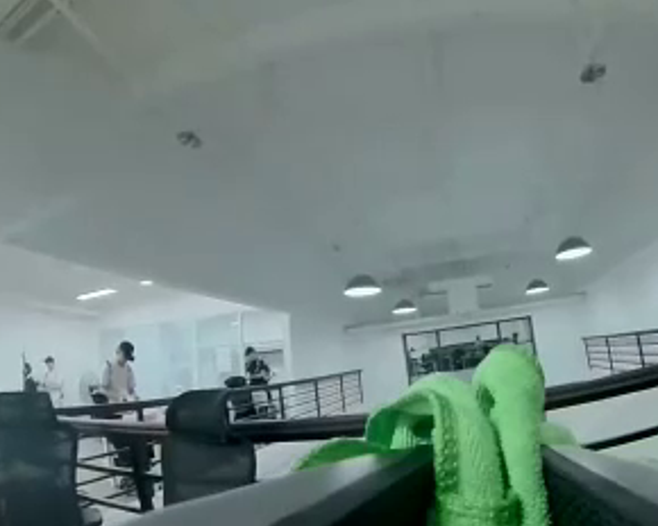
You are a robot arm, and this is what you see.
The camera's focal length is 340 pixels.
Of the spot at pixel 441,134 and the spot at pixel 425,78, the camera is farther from the spot at pixel 441,134.
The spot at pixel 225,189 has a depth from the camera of 440 centimeters.
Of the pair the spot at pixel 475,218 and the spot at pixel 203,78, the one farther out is the spot at pixel 475,218.
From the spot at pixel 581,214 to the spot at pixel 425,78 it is 333 centimeters.
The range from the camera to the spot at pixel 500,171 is 371 centimeters.
